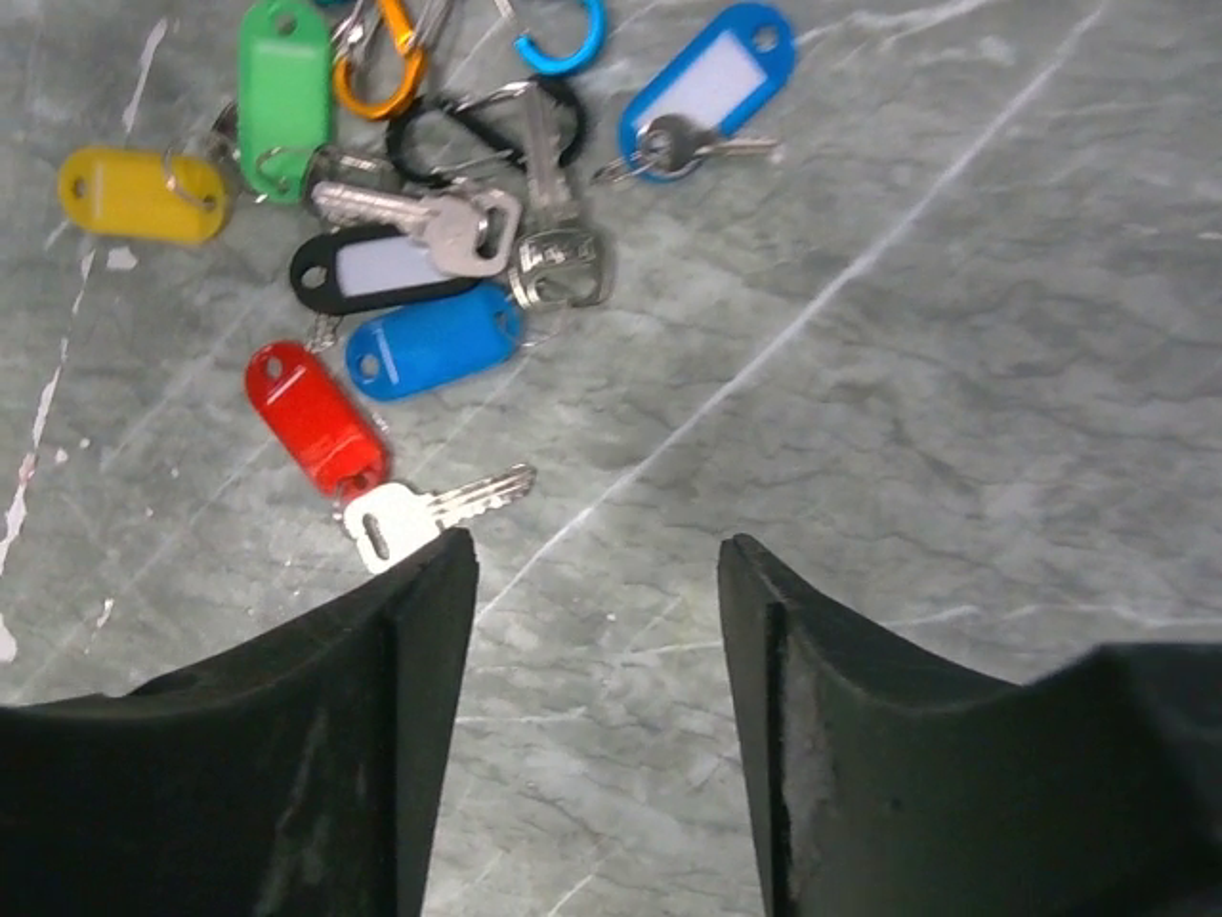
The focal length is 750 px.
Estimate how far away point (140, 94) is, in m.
0.198
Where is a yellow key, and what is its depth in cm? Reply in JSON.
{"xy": [117, 191], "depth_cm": 19.9}
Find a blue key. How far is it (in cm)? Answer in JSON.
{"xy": [426, 344], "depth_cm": 19.2}
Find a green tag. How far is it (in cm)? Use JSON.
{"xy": [281, 39], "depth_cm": 18.6}
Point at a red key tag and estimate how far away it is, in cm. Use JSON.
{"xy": [337, 447], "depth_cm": 20.0}
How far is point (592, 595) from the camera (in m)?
0.202
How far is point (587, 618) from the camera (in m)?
0.203
